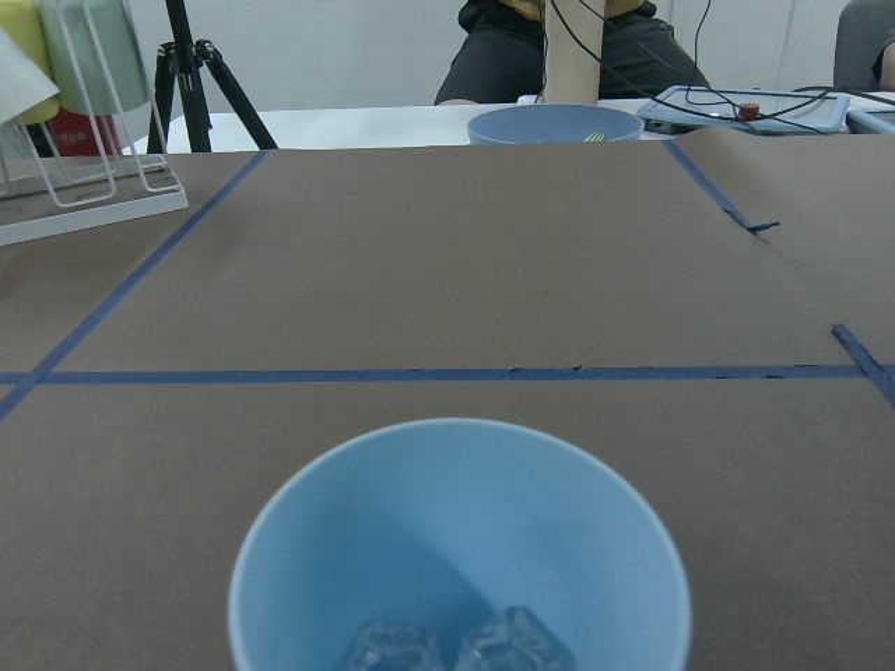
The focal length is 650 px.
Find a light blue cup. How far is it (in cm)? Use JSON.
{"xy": [434, 524], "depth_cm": 14.9}
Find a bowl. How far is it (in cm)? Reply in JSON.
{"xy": [526, 125], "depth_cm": 80.7}
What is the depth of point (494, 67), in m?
1.348
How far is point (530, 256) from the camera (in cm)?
42.3
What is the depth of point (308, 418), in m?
0.288
